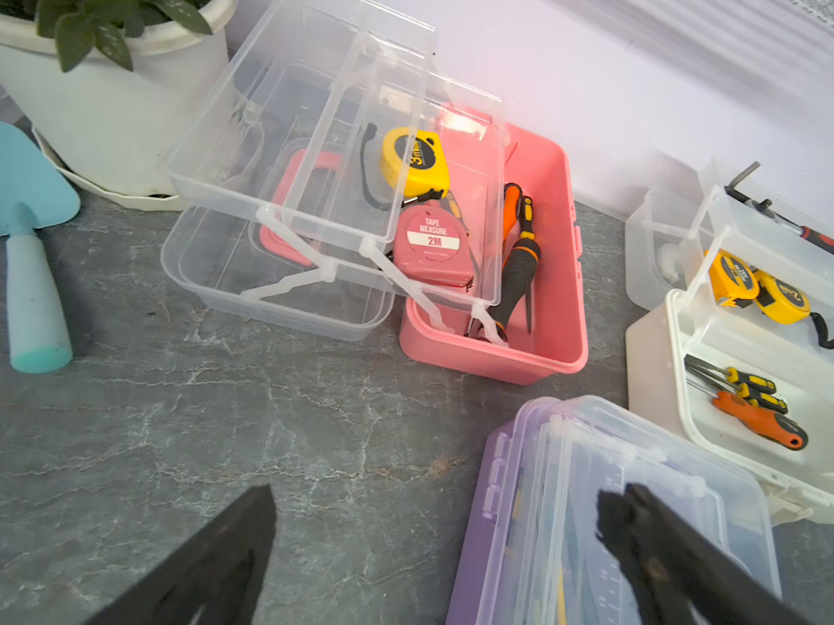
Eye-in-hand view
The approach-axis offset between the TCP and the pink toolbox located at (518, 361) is 16.4 cm.
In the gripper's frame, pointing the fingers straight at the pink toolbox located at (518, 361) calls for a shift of 6.3 cm to the right and 7.0 cm down.
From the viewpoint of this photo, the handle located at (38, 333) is 21.7 cm away.
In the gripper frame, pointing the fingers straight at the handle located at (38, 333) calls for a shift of 24.8 cm to the left and 2.3 cm down.
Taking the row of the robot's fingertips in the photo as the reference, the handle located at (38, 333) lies above it.
